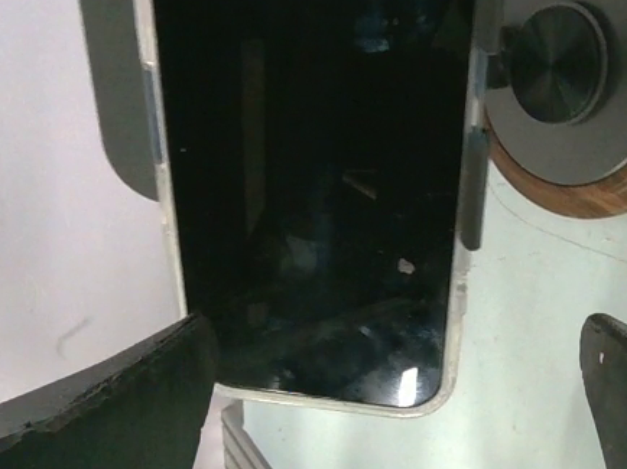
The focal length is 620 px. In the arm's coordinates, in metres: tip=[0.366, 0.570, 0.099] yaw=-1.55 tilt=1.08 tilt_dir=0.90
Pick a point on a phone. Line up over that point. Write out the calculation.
Phone: at (318, 10)
Going straight down, the gripper lands at: (422, 323)
Offset right in the image ~ -0.008 m
Offset up in the image ~ 0.072 m
Image right, in the arm's axes = (cos(yaw), sin(yaw)) = (cos(-1.55), sin(-1.55)) = (0.021, -1.000)
Image up, in the arm's axes = (-sin(yaw), cos(yaw)) = (1.000, 0.021)
Move = offset right * image right + offset up * image up = -0.008 * (0.021, -1.000) + 0.072 * (1.000, 0.021) = (0.072, 0.010) m
New position = tip + move = (0.366, 0.570) + (0.072, 0.010) = (0.438, 0.580) m
Length of the move = sqrt(0.072**2 + 0.010**2) = 0.073 m
Lined up to begin with (within 0.02 m)? 0.073 >= 0.02, so no
